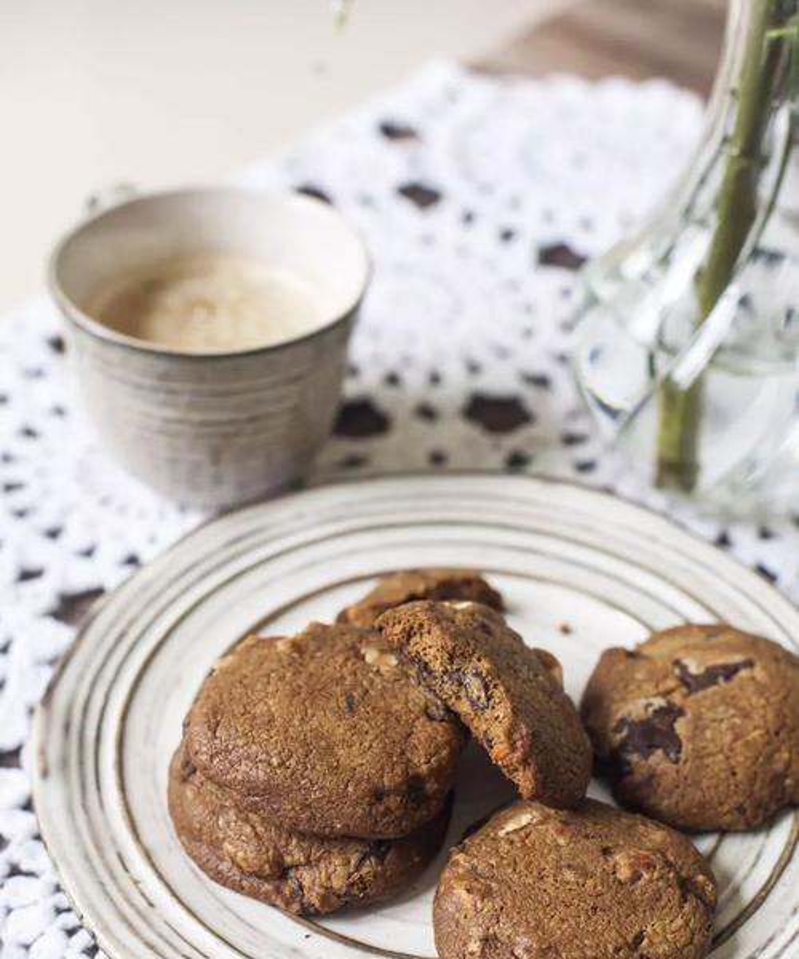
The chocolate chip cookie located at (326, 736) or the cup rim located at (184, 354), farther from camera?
cup rim
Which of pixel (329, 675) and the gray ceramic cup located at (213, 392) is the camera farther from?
gray ceramic cup located at (213, 392)
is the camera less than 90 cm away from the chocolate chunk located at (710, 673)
Yep.
